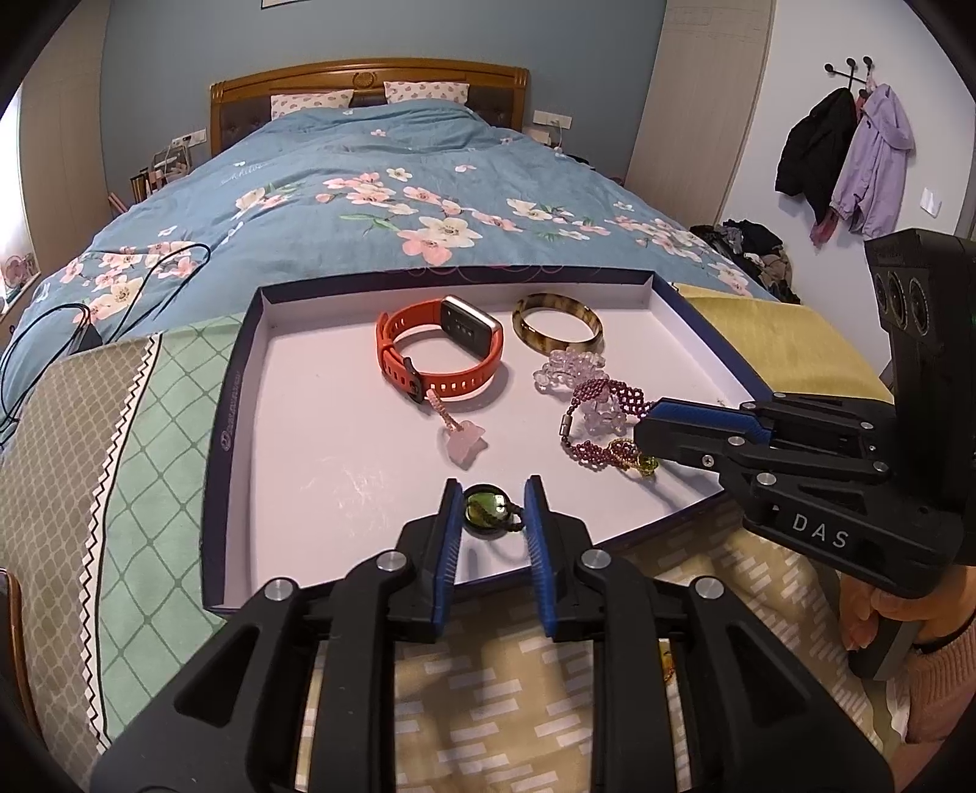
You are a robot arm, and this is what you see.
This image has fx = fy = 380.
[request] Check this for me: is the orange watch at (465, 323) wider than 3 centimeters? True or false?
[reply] True
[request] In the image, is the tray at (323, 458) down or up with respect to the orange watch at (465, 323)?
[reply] down
